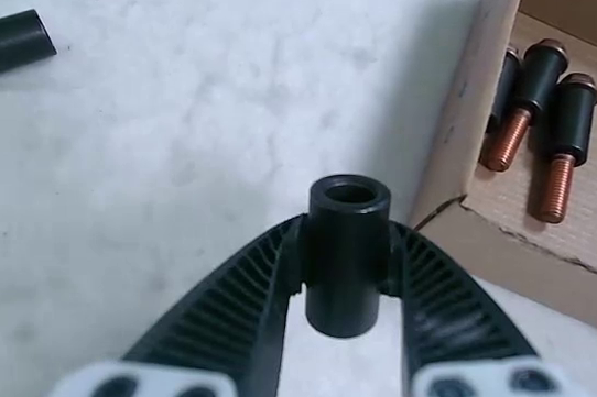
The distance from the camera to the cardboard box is 17.4 centimeters.
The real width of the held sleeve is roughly 2.1 centimeters.
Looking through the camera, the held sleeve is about 11.7 centimeters away.
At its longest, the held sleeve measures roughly 4.1 centimeters.
